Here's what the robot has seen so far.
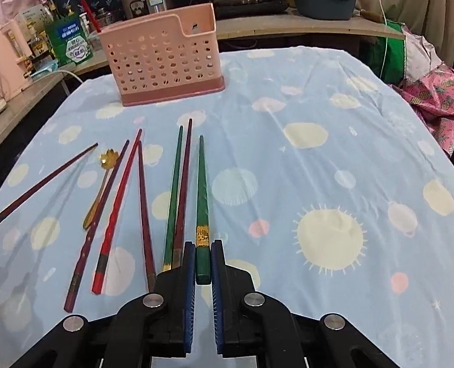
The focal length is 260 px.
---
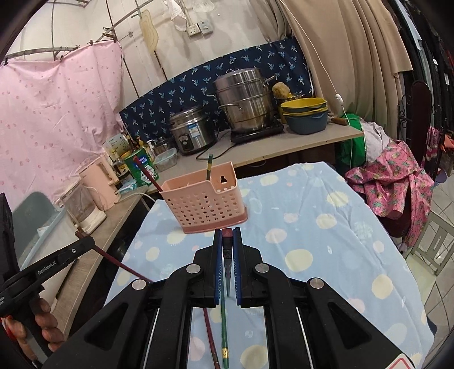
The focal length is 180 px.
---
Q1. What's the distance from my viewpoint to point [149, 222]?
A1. about 576mm

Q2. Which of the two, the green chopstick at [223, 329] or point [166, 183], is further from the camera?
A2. point [166, 183]

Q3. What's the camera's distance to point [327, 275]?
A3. about 248mm

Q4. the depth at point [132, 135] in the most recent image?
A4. about 1262mm

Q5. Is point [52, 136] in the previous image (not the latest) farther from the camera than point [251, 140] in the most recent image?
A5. no

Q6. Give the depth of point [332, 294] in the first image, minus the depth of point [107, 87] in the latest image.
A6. -751mm

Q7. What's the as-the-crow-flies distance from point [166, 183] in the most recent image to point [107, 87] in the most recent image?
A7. about 1169mm

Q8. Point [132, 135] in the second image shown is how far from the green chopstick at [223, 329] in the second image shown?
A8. about 1476mm

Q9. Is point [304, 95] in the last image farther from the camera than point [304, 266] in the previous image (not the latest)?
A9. yes

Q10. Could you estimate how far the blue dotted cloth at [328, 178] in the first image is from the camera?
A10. about 250mm

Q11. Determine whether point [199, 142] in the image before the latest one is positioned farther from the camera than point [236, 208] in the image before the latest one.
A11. yes

